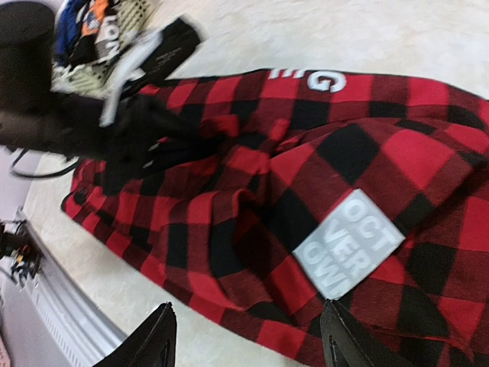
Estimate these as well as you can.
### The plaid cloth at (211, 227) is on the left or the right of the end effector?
left

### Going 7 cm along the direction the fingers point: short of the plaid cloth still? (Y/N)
Y

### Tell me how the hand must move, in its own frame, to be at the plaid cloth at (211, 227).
2.6 cm left, 2.1 cm down, 9.4 cm forward

